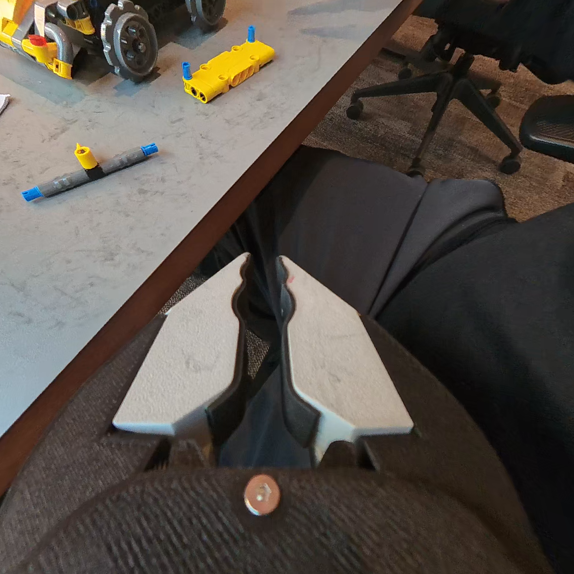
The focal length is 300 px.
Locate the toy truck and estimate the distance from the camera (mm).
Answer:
(95, 0), 171 mm

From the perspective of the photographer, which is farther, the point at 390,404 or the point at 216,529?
the point at 390,404

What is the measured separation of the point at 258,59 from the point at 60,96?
0.439ft

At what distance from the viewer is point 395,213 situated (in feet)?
0.936

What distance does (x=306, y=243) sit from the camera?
0.275 meters

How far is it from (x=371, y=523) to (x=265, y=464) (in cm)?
17.8

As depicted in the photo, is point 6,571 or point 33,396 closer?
point 6,571

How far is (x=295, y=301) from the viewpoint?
0.335 ft

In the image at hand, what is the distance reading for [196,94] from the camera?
0.641ft

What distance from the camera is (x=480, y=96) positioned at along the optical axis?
3.657 feet

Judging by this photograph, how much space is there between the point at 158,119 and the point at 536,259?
0.749 feet

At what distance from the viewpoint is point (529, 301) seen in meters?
0.149

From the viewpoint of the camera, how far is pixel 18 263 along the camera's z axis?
0.429 feet

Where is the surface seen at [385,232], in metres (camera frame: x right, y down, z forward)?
(0.087, -0.049, 0.276)

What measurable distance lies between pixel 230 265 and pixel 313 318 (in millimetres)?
44

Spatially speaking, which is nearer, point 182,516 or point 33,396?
point 182,516

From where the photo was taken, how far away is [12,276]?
12.8cm

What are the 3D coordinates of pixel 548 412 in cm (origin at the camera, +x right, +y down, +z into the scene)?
(10.1, 4.9, 12.5)
